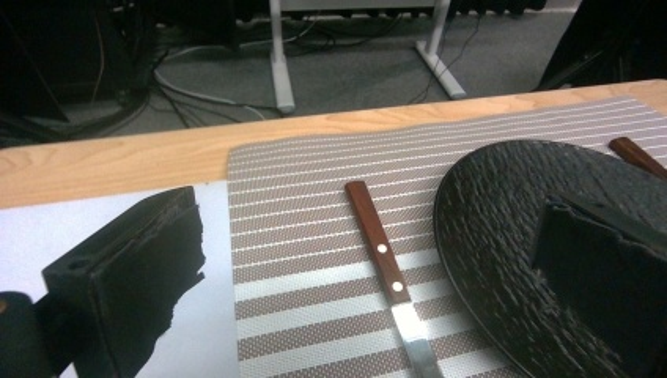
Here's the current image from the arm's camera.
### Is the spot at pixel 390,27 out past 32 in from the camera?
Yep

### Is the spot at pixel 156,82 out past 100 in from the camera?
Nope

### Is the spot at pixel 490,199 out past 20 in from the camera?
Nope

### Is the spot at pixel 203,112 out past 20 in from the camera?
Yep

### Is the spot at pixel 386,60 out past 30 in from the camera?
Yep

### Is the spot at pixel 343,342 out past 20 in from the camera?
Nope

